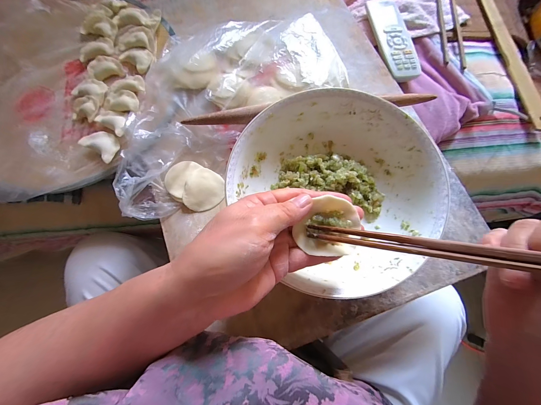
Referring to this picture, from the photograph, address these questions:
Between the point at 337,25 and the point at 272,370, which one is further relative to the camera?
the point at 337,25

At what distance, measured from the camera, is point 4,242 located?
0.499 metres

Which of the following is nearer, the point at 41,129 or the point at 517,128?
the point at 41,129

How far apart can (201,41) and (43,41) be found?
0.284 metres

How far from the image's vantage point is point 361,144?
0.300 metres

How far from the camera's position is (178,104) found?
342 millimetres

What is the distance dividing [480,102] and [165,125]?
0.494 m

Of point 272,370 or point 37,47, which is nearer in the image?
point 272,370

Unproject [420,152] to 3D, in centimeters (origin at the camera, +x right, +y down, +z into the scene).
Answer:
(16.4, -5.5, 25.7)

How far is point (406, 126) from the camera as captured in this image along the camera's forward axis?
0.261 meters

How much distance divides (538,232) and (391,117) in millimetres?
166

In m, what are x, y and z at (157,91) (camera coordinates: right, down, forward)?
(-0.163, -0.162, 0.341)

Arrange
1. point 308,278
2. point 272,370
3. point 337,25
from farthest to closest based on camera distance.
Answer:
point 337,25 → point 308,278 → point 272,370

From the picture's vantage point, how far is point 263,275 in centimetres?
18.1

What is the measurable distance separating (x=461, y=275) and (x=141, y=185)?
403 millimetres

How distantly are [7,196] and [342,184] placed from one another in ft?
1.480

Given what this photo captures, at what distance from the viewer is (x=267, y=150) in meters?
0.289

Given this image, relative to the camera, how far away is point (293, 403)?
0.514 ft

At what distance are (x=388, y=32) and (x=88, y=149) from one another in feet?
1.612

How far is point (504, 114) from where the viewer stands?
392 mm

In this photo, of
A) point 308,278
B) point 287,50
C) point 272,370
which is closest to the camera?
point 272,370

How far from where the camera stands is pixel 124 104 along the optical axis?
0.345 m

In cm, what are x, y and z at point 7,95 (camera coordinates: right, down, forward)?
(-40.9, -16.7, 36.6)
